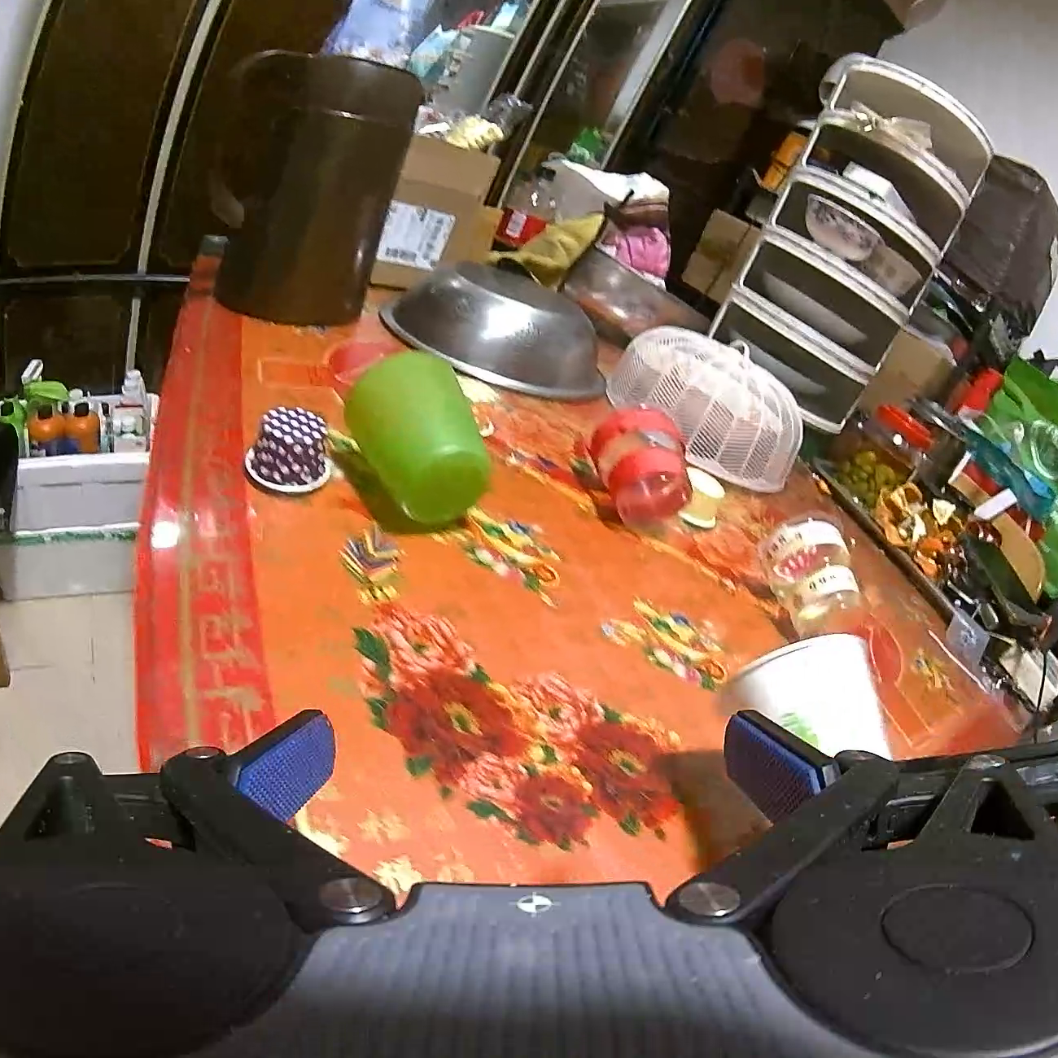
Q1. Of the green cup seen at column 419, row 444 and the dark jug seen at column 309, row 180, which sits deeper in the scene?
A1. The dark jug

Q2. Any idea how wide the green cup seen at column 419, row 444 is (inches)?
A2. Roughly 2.6 in

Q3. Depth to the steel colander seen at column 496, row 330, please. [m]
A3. Roughly 0.532 m

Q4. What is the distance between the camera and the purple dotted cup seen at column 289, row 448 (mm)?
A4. Roughly 296 mm

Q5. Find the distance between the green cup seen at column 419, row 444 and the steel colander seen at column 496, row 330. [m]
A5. Roughly 0.284 m

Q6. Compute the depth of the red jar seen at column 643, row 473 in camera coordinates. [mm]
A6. Roughly 389 mm

